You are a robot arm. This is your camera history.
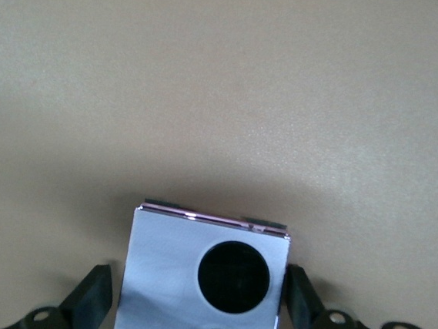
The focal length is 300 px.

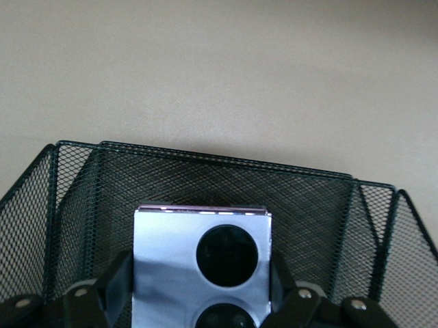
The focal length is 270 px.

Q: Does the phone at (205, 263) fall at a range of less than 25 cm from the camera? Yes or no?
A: yes
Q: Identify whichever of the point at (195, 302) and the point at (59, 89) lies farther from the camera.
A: the point at (59, 89)
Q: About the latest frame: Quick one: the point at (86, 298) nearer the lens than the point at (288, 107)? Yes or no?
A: yes
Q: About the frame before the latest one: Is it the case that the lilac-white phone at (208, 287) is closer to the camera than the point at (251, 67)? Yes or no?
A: yes
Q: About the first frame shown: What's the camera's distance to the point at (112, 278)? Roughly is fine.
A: 16 cm
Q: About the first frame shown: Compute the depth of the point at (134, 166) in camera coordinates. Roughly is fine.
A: 16 cm
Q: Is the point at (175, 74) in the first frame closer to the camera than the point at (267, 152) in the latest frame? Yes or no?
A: yes
